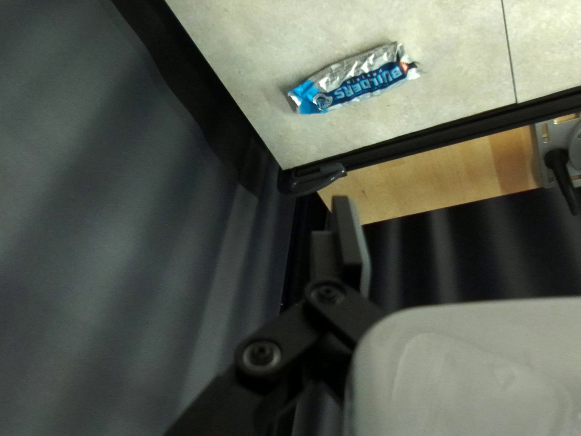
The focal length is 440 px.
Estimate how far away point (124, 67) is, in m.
0.55
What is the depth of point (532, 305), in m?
0.08
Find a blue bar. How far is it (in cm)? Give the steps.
Pixel: (353, 79)
Edges: (294, 102), (408, 59)
Span in the image = √((408 - 294)² + (102 - 59)²) = 122 px
Real span ≈ 12.9 cm
Distance = focal length · real span / span in the image = 440 · 12.9 / 122 = 46.5 cm
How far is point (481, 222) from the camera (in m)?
0.82
